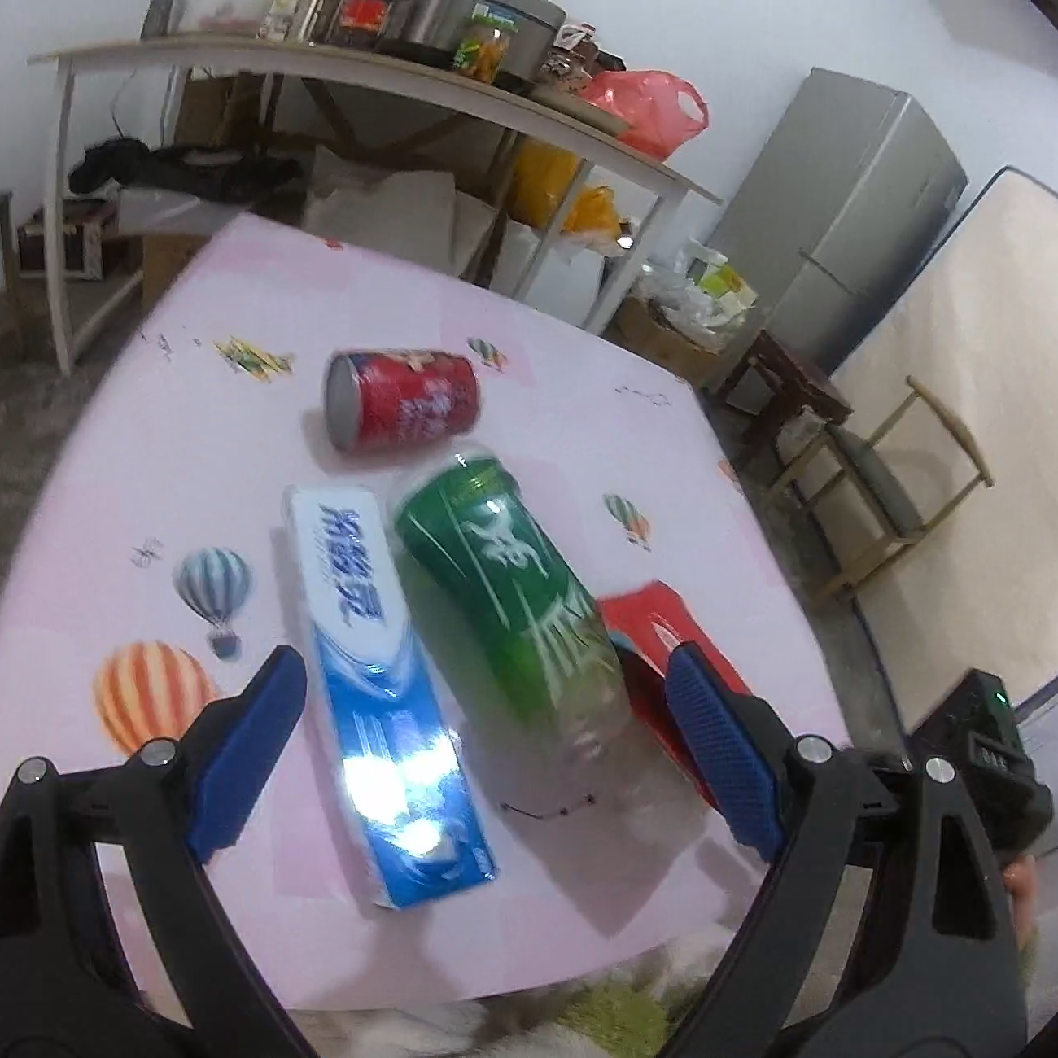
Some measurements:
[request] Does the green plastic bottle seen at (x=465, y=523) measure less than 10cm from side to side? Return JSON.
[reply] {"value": true}
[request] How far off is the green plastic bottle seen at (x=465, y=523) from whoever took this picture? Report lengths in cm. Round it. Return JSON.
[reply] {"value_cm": 24}
